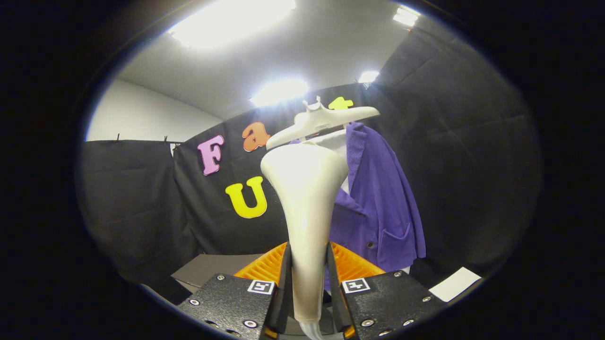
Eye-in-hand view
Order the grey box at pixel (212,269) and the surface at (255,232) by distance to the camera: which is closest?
The grey box at pixel (212,269).
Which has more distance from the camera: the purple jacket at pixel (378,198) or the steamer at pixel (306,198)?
The purple jacket.
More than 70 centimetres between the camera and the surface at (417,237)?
Nope.
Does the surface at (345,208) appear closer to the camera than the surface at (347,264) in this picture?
Nope.
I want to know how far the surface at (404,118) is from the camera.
77.7 centimetres.
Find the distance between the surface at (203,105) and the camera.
212.6 centimetres.
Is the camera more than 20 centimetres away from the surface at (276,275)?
Nope.
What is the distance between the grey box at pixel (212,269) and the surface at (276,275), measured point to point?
63.0 centimetres.
